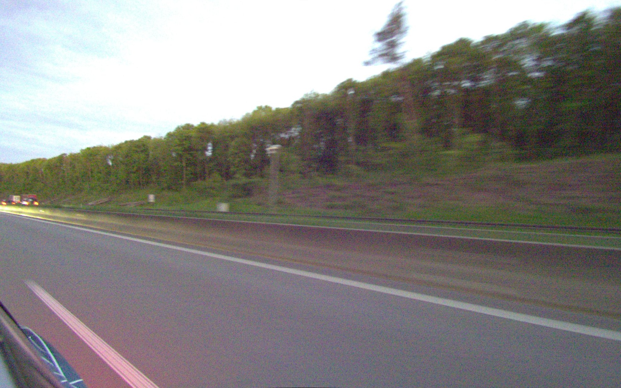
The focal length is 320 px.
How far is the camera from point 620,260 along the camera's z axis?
13.0 feet

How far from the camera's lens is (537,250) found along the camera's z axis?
4536mm

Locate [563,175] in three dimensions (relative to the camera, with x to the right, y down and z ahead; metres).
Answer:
(21.05, -1.35, 26.31)

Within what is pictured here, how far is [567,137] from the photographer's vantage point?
48657 millimetres

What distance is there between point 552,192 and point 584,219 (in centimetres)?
504

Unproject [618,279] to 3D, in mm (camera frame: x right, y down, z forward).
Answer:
(3828, 1029, 3949)

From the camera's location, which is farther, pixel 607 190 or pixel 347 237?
pixel 607 190

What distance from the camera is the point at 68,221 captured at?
20.1m

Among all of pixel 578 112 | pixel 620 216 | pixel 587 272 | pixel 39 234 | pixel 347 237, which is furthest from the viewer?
pixel 578 112

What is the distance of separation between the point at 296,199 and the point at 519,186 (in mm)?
24461

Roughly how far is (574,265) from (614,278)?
1.28 feet

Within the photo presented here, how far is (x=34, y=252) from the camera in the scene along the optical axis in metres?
9.13

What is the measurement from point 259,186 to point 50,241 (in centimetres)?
3775

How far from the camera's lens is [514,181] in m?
28.1

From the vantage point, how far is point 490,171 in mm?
31262

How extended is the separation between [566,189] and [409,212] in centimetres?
1179

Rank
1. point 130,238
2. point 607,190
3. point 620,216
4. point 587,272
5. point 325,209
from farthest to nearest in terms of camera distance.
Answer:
point 325,209
point 607,190
point 620,216
point 130,238
point 587,272

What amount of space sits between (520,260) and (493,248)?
1.20 ft

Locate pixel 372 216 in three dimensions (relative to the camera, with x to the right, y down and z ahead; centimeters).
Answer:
(645, 223, 3133)

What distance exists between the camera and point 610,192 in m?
22.9

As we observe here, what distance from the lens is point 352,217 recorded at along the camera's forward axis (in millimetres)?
32113

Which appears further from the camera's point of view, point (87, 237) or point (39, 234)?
point (39, 234)

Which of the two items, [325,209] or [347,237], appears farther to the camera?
[325,209]
